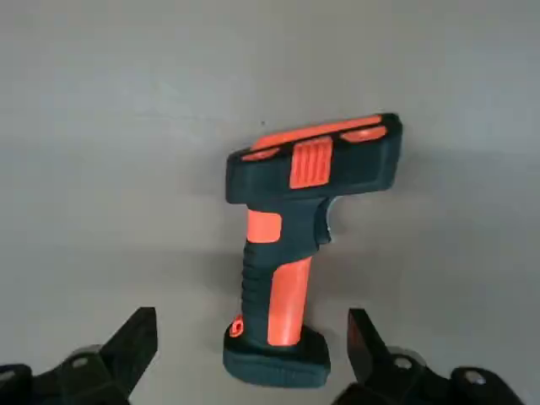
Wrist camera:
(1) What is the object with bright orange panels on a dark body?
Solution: A pistol-grip handheld device
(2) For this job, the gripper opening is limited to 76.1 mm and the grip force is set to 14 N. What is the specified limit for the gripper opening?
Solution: 76.1 mm
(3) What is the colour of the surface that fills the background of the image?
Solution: Grey
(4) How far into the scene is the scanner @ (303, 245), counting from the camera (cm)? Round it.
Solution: Approx. 20 centimeters
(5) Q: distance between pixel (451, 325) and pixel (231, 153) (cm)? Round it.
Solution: Approx. 22 centimeters
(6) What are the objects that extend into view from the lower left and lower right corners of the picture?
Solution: The gripper's black fingers
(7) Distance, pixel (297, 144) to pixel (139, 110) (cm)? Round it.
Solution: Approx. 12 centimeters
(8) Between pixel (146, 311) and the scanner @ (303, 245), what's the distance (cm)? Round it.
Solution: Approx. 10 centimeters
